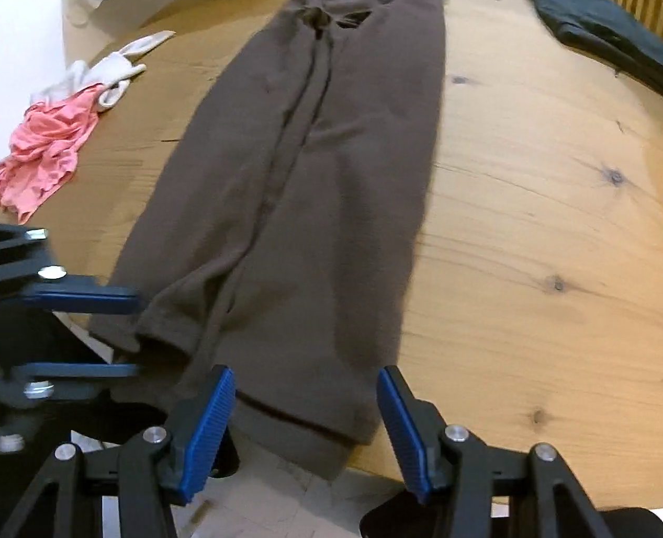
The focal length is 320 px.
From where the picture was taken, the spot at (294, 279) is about 21 centimetres away.
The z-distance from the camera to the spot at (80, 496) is 5 centimetres.
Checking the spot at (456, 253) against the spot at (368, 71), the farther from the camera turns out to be the spot at (368, 71).
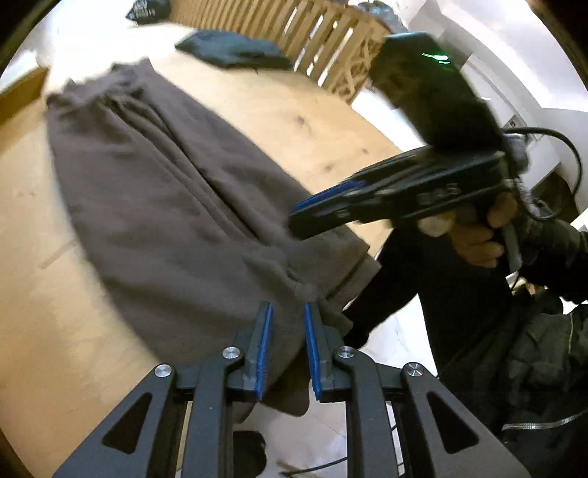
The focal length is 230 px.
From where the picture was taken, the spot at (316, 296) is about 21 centimetres away.
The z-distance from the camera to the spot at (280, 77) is 50 centimetres.
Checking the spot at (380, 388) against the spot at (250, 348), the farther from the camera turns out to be the spot at (250, 348).
